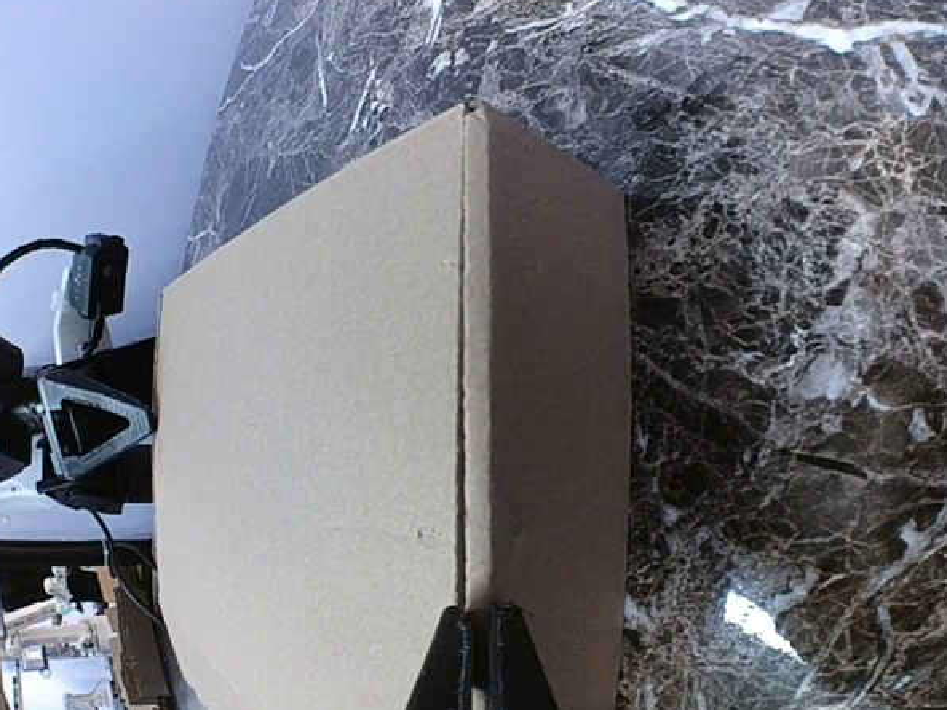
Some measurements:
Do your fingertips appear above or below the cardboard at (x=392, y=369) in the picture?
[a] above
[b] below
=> [b]
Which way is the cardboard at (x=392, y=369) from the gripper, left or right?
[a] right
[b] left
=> [b]
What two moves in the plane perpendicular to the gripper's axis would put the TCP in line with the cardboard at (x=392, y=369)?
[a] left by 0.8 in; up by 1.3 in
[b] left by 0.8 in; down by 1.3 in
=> [a]
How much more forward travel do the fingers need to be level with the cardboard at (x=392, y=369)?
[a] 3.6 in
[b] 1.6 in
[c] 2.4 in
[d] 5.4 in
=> [b]
